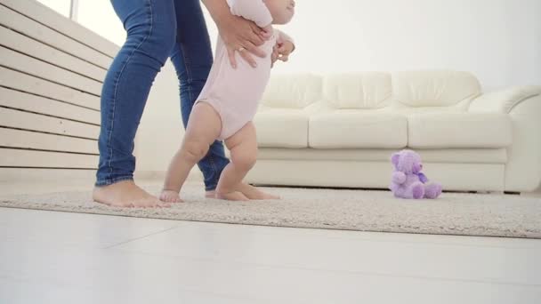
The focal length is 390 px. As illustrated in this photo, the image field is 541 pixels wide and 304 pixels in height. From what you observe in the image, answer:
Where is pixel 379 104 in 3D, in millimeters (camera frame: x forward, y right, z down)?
(3018, 847, -370)

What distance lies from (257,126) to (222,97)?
1.23 metres

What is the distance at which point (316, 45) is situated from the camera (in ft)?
11.1

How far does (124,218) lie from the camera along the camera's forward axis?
2.63 ft

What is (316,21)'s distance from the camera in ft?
11.1

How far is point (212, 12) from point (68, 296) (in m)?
0.93

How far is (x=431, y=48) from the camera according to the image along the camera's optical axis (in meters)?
3.17

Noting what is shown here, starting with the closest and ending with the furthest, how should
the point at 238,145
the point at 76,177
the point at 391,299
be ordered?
1. the point at 391,299
2. the point at 238,145
3. the point at 76,177

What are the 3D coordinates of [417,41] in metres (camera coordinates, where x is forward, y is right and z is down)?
(3.20, 1.21, -0.91)

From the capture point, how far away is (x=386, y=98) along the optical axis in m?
3.03

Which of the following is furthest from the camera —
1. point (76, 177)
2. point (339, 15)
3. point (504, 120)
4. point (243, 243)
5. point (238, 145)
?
point (339, 15)

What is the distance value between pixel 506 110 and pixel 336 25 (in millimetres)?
1605

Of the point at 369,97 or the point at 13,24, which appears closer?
the point at 13,24

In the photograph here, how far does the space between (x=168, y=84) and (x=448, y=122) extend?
236 cm

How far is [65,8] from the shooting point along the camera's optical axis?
294 centimetres

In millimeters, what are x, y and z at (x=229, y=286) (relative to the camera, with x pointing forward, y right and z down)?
(363, -39, 126)

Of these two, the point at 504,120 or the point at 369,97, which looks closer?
the point at 504,120

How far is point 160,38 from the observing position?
1006 mm

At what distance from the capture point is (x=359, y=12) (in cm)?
330

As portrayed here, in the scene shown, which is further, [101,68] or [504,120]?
[101,68]

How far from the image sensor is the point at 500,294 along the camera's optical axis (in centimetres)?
35

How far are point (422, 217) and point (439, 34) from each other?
2.77 meters

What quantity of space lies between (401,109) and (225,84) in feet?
7.05
